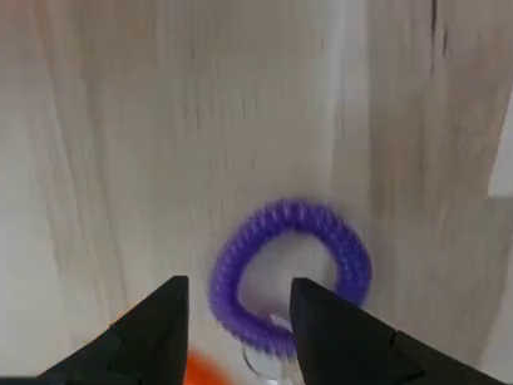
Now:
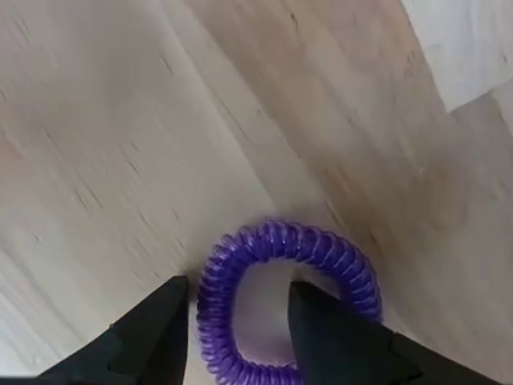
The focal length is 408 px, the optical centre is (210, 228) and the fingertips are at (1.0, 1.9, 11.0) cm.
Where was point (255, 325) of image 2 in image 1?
[262, 280]
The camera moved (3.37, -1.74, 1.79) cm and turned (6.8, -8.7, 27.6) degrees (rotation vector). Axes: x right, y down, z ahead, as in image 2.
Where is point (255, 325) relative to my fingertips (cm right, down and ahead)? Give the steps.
Match in image 1: (262, 280)
Lens distortion: small
With the camera's turn undone = (262, 280) rotated by (-6.8, 8.7, -27.6) degrees = (357, 284)
Disparity in x = 357 - 255 = 102 px
Pixels from centre = 357 - 210 = 147 px
Depth = (focal length * move right - pixels from centre * move ahead) / disparity = (408 * 3.37 - 147 * 1.79) / 102 = (1374.96 - 263.13) / 102 = 1111.83 / 102 = 10.9 cm
Right of the camera = (x - centre x) * depth / focal length = (255 - 210) * 10.9 / 408 = 1.2 cm
Down from the camera = (y - centre y) * depth / focal length = (325 - 228) * 10.9 / 408 = 2.6 cm
From the fingertips = (right, down, depth) - fingertips = (1.2, 2.6, 10.9) - (1.0, 1.9, 11.0) = (0.2, 0.7, -0.1) cm
Would closing now pinch that exact spot? yes
